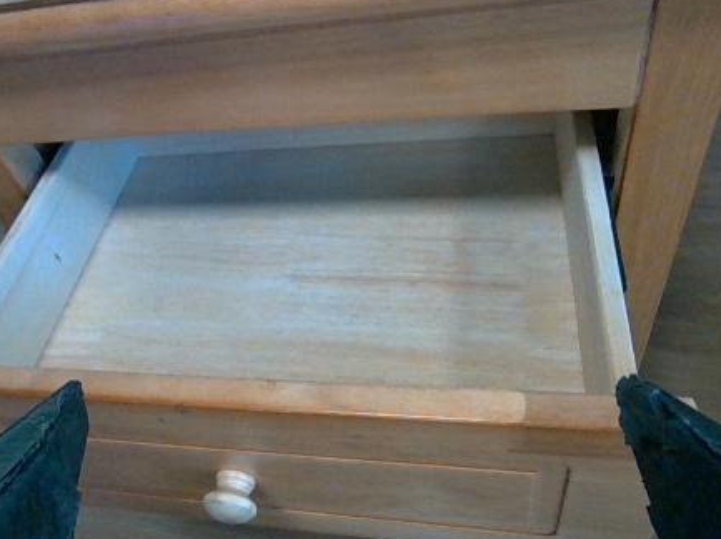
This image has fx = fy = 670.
- whats the distance to the drawer at column 368, row 318 from the gripper fingers
- Measured from the fingertips, the drawer at column 368, row 318 is 30.8 centimetres away.
- Find: distance between gripper tips and the round pale knob.
- From the fingertips, the distance to the round pale knob comes to 21.7 centimetres.
